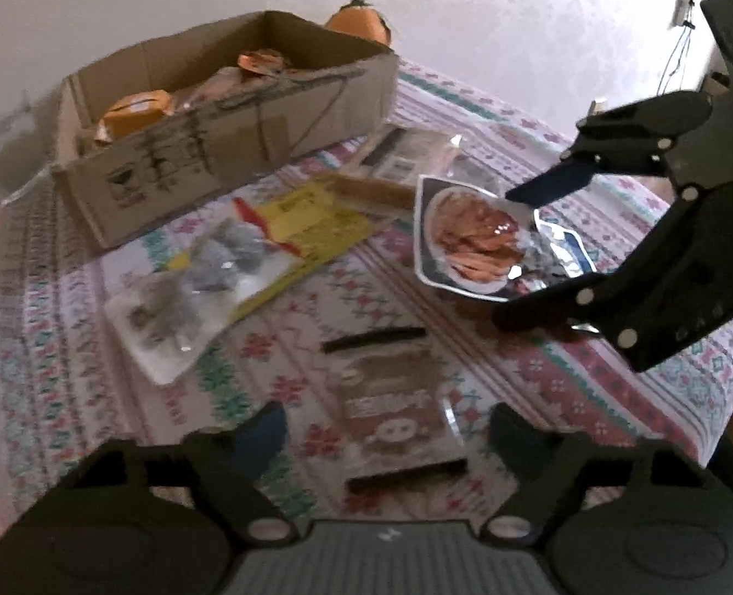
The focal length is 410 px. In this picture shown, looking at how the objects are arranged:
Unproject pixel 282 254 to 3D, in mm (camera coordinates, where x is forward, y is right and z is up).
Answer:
(205, -43, 22)

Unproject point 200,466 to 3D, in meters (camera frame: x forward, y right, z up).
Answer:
(0.078, -0.036, -0.036)

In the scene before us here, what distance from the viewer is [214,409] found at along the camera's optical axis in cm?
16.8

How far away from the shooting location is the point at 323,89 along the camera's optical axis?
255 millimetres

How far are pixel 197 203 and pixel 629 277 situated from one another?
25.4 cm

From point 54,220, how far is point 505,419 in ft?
1.15

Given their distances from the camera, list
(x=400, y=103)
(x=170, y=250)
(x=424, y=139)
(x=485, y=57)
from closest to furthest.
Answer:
(x=170, y=250) → (x=424, y=139) → (x=400, y=103) → (x=485, y=57)

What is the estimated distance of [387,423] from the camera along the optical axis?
164 mm

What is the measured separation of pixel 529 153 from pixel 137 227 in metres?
0.31

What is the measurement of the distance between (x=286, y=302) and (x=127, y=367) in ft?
0.30

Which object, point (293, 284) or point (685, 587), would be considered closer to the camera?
point (685, 587)

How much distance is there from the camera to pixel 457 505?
0.14 meters

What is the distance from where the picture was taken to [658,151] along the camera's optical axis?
0.472 ft

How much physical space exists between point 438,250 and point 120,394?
0.556ft

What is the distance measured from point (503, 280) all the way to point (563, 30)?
898 millimetres

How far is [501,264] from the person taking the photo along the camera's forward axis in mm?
191

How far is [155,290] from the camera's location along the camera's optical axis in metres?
0.18

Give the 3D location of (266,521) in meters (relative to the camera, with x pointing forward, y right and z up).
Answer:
(0.060, -0.017, -0.037)

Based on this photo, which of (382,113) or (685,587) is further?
(382,113)

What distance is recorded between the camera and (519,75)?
745 millimetres

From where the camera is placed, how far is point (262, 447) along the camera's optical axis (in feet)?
0.39

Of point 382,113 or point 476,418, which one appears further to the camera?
point 382,113

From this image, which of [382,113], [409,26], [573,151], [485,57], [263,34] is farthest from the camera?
[485,57]
